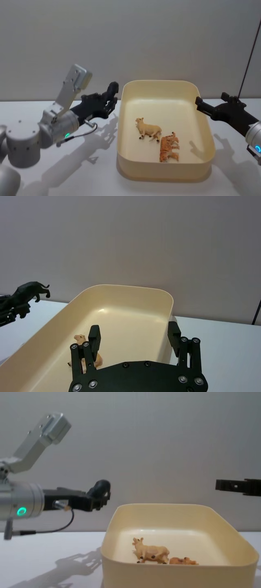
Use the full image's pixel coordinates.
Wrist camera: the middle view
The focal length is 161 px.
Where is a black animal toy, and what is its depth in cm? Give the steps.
Location: (30, 292)
Edge pixels: (16, 290), (28, 313)
Span in the image = √((28 − 16)² + (313 − 290)²) = 26 px
Real span ≈ 5.4 cm
Distance from the camera = focal length × real span ÷ span in the image = 161 × 5.4 ÷ 26 = 33.4 cm
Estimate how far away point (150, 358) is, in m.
0.32
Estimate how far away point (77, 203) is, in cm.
32.5
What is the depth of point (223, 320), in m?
0.38
